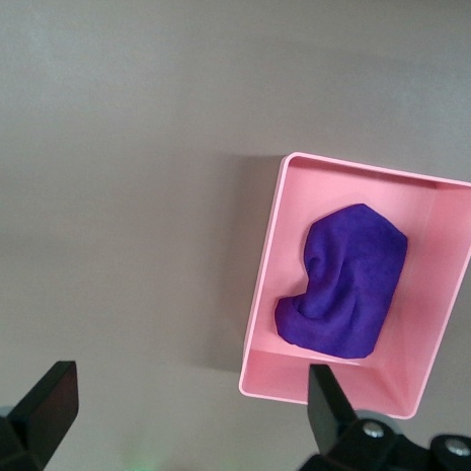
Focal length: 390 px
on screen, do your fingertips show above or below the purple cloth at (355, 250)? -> below
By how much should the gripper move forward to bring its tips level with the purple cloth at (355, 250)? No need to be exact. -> about 0.39 meters
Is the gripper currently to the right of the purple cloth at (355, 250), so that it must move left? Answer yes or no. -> no
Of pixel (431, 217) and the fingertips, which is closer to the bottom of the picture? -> the fingertips
